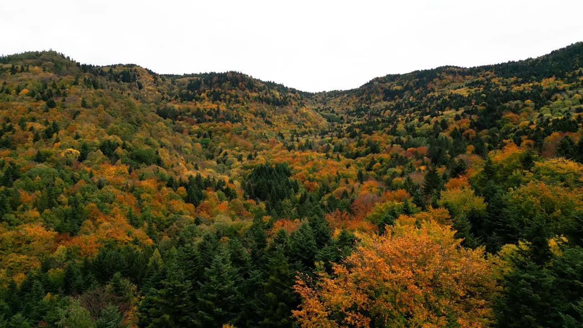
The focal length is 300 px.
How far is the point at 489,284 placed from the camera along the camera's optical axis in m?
29.2

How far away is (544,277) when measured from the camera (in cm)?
2544

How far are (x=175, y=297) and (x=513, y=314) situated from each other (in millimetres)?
38424

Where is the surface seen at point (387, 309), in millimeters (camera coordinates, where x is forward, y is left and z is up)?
(24812, -7891, -11883)

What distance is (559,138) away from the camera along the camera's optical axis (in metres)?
75.2

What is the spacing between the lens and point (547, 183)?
49656 millimetres

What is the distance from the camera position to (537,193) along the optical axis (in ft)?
144

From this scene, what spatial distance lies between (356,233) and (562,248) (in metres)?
25.9

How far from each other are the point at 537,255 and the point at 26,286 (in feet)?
289

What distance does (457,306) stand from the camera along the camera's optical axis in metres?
26.2

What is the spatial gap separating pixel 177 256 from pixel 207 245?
5316mm

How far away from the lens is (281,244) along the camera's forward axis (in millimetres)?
44094

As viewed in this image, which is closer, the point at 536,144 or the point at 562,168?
the point at 562,168

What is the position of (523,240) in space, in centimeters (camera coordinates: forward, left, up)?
(3269, -2499, -823)

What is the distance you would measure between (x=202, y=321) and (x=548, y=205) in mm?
50164

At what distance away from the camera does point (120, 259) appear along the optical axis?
6862 centimetres

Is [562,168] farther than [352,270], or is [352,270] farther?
[562,168]

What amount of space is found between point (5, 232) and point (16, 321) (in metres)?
37.1

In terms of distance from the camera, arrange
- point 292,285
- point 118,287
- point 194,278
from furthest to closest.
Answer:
point 118,287 > point 194,278 > point 292,285

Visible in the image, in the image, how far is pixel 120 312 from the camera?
180ft

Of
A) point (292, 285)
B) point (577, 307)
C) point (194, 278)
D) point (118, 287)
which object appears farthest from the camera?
point (118, 287)

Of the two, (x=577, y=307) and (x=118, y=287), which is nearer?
(x=577, y=307)

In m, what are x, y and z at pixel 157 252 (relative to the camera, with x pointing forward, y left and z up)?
(75.12, 33.27, -21.86)
